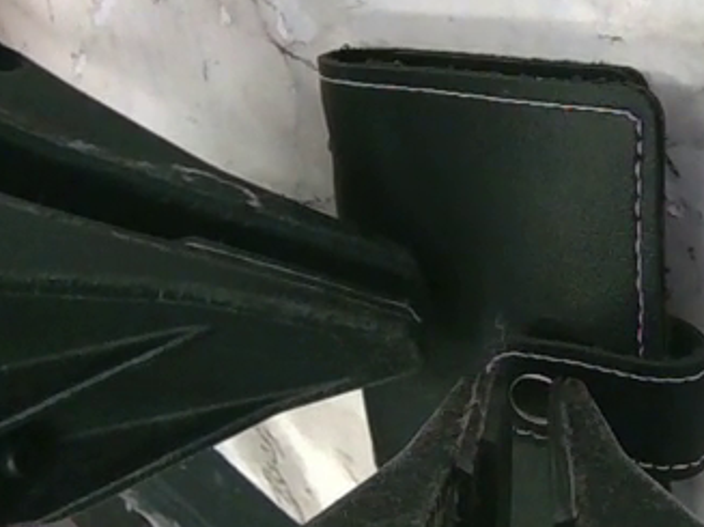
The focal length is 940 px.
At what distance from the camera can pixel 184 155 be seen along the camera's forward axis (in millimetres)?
166

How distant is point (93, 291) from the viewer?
0.146 metres

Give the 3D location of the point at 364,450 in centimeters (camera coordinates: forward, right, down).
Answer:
(24.6, 0.4, 4.8)

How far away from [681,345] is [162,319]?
82 mm

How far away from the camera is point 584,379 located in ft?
0.474

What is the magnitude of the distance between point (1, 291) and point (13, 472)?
0.046 m

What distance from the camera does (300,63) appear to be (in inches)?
8.34

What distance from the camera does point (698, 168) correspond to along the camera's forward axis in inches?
5.41

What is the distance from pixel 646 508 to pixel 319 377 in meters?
0.088

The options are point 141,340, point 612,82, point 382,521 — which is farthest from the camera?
point 141,340

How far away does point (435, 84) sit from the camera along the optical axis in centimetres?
16.0

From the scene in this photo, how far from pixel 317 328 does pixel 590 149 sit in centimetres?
5.3

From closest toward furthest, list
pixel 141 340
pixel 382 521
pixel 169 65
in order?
pixel 382 521, pixel 141 340, pixel 169 65

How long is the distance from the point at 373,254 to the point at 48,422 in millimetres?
62

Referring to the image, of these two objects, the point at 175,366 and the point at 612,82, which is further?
the point at 175,366

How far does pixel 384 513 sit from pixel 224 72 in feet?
0.548

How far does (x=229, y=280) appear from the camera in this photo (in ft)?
0.499

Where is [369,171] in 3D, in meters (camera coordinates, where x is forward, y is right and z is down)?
(0.180, 0.004, -0.017)

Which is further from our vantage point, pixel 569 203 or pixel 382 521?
pixel 569 203

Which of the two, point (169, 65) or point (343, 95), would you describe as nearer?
point (343, 95)

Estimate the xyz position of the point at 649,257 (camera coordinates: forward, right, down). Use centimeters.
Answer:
(13.6, 4.5, -0.1)

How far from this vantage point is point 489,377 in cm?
14.0

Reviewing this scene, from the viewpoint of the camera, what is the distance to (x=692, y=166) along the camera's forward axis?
5.44 inches
